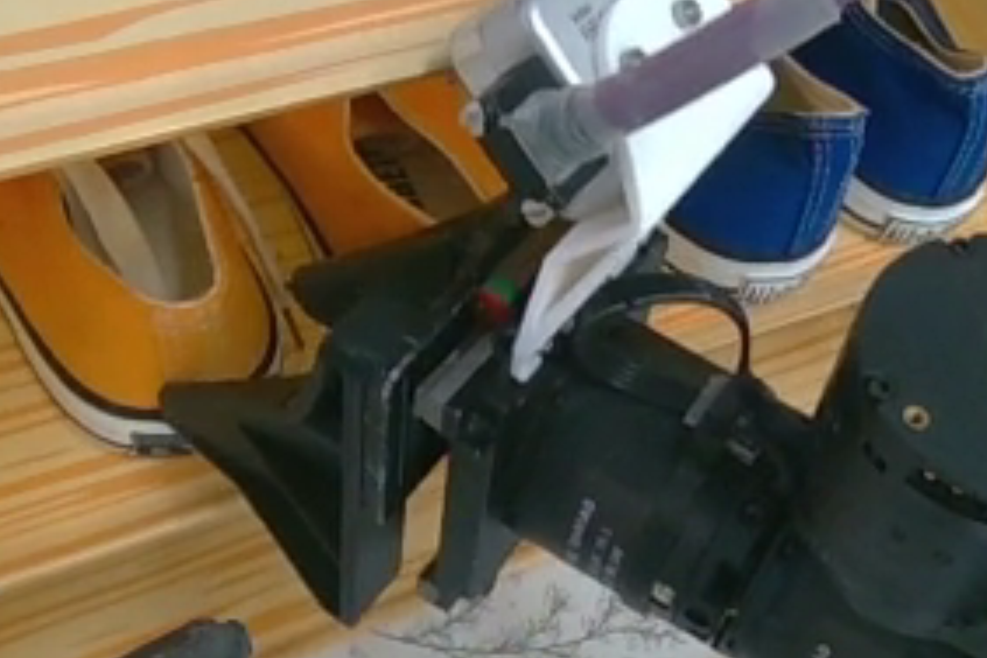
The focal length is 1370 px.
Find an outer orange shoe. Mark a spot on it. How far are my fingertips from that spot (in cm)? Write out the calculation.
Where the fingertips would meet: pixel (641, 654), depth ≈ 14.9 cm
Outer orange shoe: pixel (127, 271), depth ≈ 35.7 cm
Forward = object depth - fingertip depth = 35.7 - 14.9 = 20.8 cm
Right of the fingertips ≈ -14.1 cm
Down from the fingertips ≈ -7.4 cm
Distance = √(forward² + right² + down²) = √(20.8² + (-14.1)² + (-7.4)²) = 26.2 cm
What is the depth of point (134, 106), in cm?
23.8
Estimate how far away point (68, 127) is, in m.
0.233
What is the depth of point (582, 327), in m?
0.290
